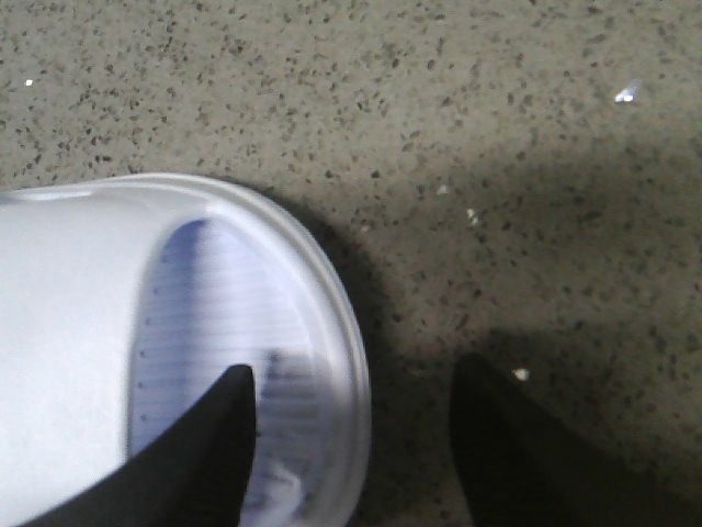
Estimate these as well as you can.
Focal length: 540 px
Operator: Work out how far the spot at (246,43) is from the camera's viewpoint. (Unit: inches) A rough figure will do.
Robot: About 7 in from the camera.
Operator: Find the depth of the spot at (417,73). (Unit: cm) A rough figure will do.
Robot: Around 16 cm.
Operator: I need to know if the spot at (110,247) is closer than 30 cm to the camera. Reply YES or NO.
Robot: YES
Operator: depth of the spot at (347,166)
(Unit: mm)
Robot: Depth: 159 mm.
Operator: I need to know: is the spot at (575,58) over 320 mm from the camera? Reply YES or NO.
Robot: NO
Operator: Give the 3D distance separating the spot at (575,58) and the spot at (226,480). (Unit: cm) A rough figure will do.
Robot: They're about 14 cm apart.
